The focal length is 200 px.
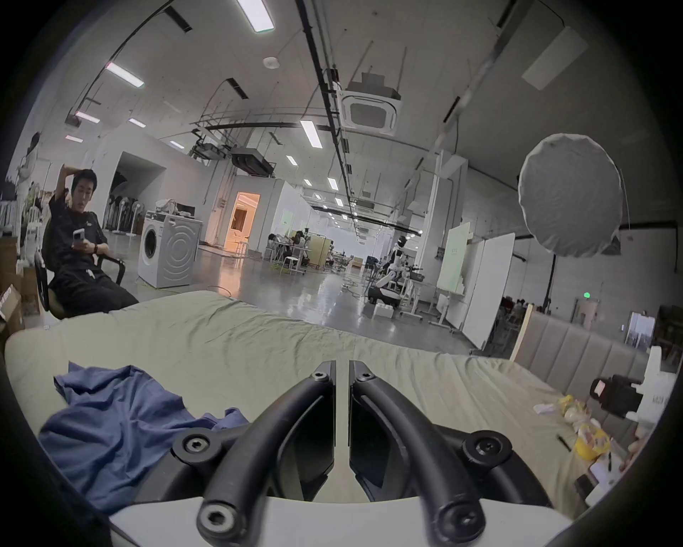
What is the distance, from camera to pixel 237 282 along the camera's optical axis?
3298mm

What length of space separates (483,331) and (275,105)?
24.008 ft

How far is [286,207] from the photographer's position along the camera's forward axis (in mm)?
7175

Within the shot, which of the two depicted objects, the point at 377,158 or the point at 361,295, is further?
the point at 377,158

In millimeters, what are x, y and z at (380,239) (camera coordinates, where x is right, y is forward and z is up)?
(1482, 7652, 1357)

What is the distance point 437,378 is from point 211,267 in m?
4.387

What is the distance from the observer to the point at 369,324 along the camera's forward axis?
2894 millimetres

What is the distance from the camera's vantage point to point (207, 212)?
6.167 m

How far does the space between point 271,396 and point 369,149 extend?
25.289 ft

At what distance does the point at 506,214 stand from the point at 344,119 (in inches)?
298.33

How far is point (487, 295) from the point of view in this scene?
2.577 meters

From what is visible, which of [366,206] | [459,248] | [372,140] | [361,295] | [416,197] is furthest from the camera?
[366,206]

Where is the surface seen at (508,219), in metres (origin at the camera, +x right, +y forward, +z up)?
(7.080, 6.495, 2.309)

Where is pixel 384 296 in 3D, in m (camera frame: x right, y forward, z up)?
(0.851, 4.002, -0.446)

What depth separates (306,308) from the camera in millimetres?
2942

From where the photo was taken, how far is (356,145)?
6.335 metres

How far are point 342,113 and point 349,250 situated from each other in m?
5.338

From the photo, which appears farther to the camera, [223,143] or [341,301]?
[223,143]

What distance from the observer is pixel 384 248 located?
25.001 feet

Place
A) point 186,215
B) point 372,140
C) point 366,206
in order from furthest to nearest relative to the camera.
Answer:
point 366,206, point 372,140, point 186,215

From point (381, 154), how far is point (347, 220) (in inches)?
112.12

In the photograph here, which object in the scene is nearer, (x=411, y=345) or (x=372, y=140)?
(x=411, y=345)

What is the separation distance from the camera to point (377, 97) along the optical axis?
2.197m
